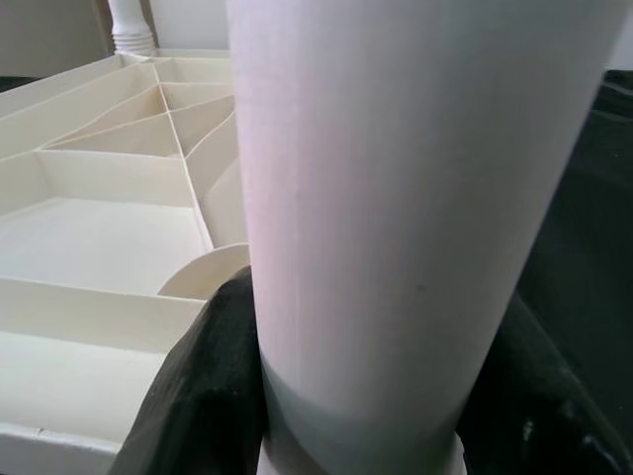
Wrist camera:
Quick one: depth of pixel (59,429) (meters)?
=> 0.111 meters
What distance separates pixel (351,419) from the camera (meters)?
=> 0.056 meters
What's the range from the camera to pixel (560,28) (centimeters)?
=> 4.0 centimeters
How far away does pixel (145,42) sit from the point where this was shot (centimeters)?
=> 49.4 centimeters
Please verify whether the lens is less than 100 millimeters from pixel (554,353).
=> yes
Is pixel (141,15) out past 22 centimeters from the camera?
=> yes
